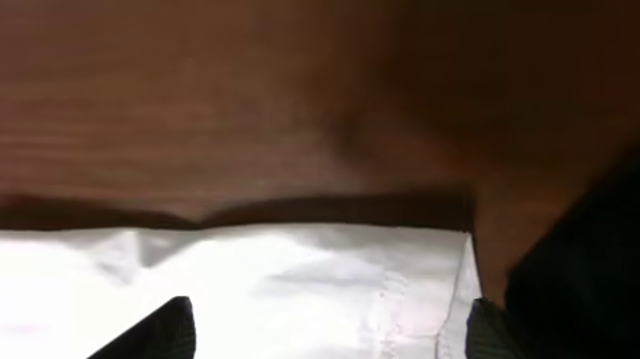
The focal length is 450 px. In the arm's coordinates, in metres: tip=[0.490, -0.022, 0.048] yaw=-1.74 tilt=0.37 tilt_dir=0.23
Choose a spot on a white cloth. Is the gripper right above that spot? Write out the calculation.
White cloth: pixel (332, 303)
Going straight down, the gripper lands at: (353, 266)
Error right in the picture ~ -0.007 m
Error up in the picture ~ -0.015 m
Picture right, in the arm's axes = (cos(yaw), sin(yaw)) = (cos(-1.74), sin(-1.74)) = (-0.168, -0.986)
Picture up, in the arm's axes = (-sin(yaw), cos(yaw)) = (0.986, -0.168)
Move = error right * picture right + error up * picture up = -0.007 * (-0.168, -0.986) + (-0.015) * (0.986, -0.168) = (-0.014, 0.009) m
New position = tip + move = (0.490, -0.022) + (-0.014, 0.009) = (0.476, -0.013) m
Distance to move = sqrt((-0.014)**2 + 0.009**2) = 0.017 m
Lined up (within 0.02 m)? 0.017 < 0.02, so yes
